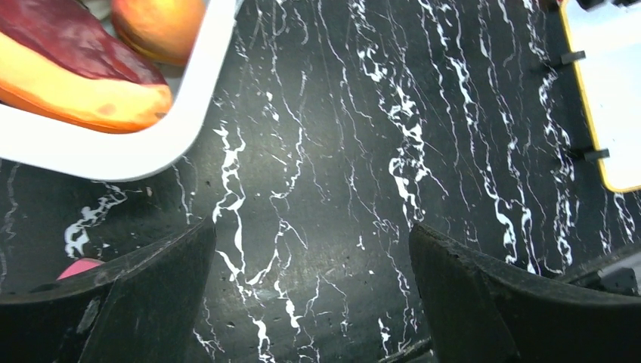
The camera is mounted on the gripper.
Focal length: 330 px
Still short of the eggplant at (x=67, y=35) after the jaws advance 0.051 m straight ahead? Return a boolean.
True
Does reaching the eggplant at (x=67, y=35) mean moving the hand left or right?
Looks like left.
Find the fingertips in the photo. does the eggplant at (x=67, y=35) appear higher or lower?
In the photo, the eggplant at (x=67, y=35) appears higher than the fingertips.
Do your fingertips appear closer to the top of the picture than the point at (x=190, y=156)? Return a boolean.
False.
